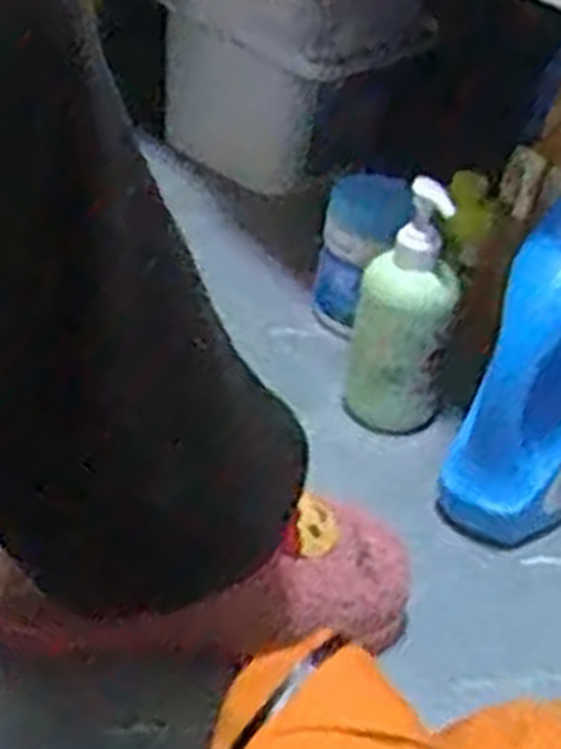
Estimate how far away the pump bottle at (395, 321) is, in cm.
89.5
